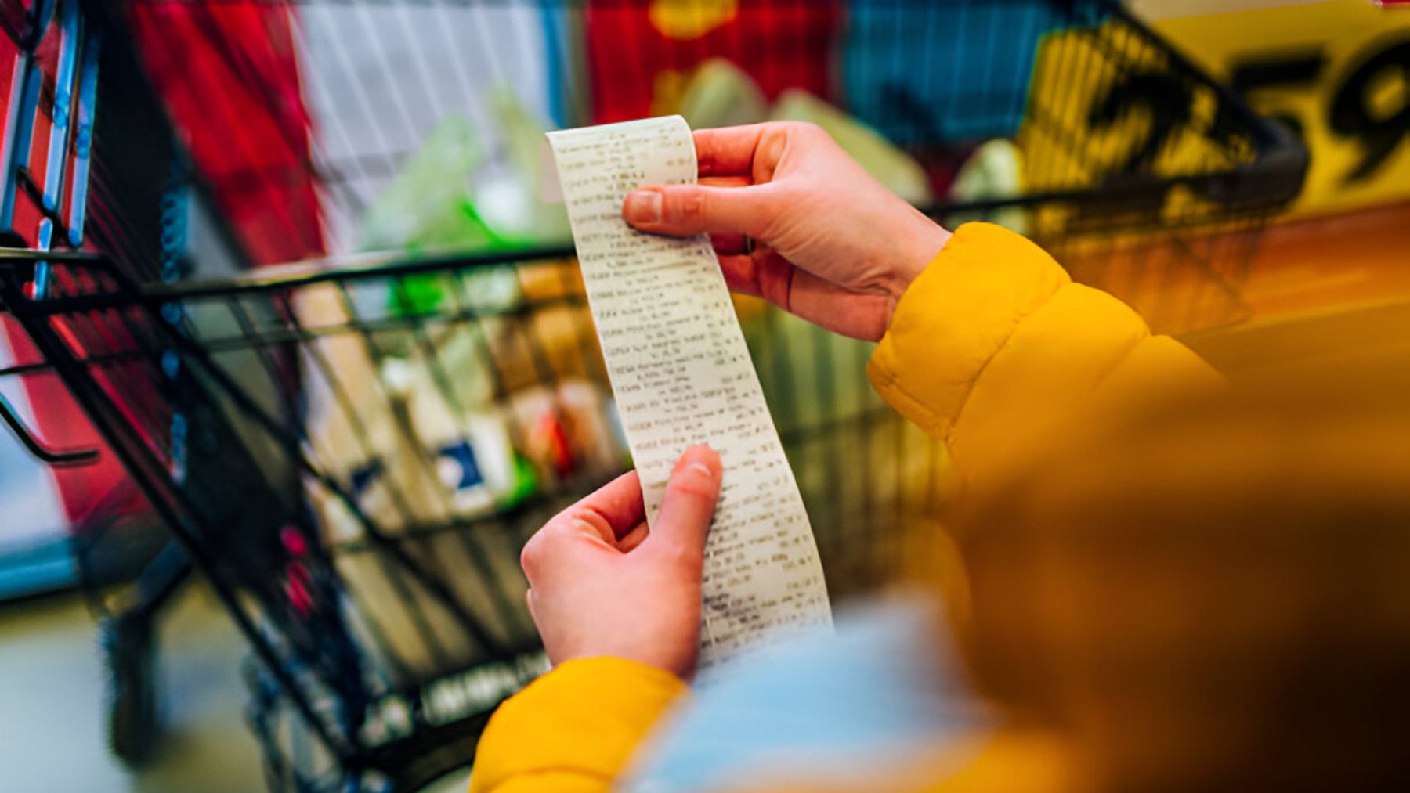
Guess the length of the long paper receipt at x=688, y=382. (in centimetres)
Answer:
24.5 centimeters
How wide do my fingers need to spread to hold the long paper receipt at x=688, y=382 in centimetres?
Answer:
6.2 centimeters
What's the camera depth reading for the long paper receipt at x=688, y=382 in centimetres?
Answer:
44.7 centimeters
